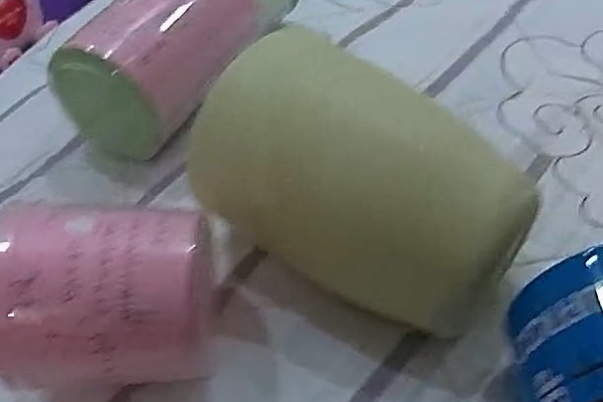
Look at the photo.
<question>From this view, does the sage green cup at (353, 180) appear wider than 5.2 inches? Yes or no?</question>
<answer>No</answer>
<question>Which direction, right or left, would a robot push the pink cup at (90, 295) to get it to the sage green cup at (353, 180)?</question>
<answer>Right</answer>
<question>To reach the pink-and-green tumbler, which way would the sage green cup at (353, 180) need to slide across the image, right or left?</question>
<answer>Left</answer>
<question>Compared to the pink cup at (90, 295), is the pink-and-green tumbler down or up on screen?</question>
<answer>Up</answer>
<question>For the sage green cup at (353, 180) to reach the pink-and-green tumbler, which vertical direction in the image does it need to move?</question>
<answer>Up</answer>
